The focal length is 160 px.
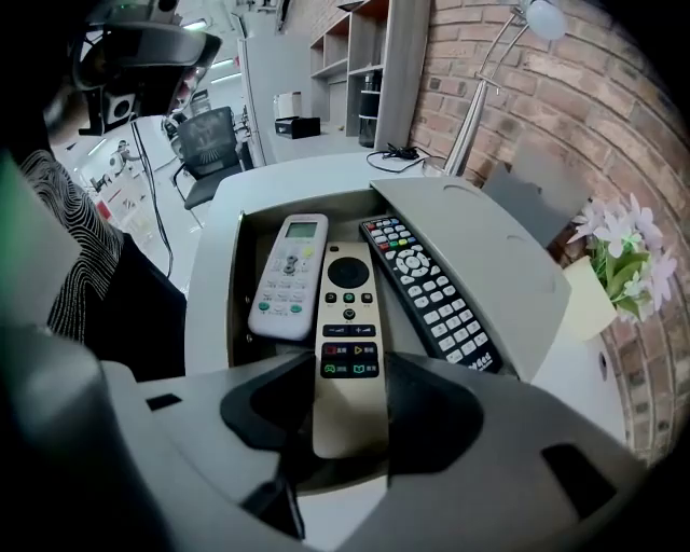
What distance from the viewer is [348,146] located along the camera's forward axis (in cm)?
50.1

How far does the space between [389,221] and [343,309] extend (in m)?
0.116

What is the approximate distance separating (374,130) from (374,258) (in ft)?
1.800

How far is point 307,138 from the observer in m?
0.577

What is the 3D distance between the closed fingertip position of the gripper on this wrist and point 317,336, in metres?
0.019

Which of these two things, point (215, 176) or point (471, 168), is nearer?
point (471, 168)

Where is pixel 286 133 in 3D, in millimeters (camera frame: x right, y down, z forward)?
(-296, -657, 584)

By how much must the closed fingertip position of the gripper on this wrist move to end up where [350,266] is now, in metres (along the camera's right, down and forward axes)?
(0.008, -0.060, 0.034)

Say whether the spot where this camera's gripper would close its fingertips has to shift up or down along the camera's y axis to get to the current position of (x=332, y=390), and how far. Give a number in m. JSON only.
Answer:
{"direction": "down", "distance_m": 0.019}

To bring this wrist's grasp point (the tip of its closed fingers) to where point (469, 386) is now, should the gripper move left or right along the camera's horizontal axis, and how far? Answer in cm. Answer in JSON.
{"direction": "right", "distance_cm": 4.5}

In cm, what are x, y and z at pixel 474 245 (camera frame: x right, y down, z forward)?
(11.7, -2.8, 13.0)

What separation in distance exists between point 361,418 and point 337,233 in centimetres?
17.6

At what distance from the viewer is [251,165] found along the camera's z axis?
1892 mm

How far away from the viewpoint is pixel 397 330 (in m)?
0.126

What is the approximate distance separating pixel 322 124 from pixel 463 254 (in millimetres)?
1237

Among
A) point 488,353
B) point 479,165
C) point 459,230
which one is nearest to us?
point 488,353

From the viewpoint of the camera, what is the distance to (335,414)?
7.7cm

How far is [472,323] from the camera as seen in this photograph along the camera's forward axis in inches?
4.12

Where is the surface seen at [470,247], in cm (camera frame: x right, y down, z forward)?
(11.0, -2.5, 12.8)

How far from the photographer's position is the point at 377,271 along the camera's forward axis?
15.5 centimetres

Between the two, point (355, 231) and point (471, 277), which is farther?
point (355, 231)

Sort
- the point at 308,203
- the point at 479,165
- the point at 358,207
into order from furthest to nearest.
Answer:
the point at 479,165
the point at 358,207
the point at 308,203

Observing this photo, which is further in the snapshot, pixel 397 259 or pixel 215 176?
pixel 215 176

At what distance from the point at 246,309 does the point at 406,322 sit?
0.130m

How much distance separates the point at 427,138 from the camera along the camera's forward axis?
1.354 ft

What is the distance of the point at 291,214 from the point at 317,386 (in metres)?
0.172

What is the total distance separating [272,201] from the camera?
23.4 centimetres
